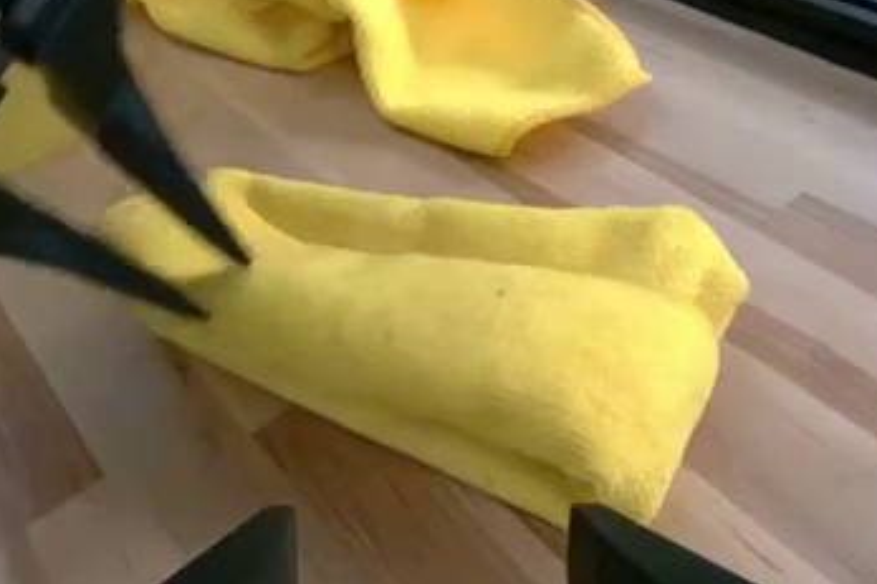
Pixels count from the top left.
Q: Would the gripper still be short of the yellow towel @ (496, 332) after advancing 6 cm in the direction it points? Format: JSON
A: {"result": true}
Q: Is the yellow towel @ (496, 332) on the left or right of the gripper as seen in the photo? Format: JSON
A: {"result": "right"}
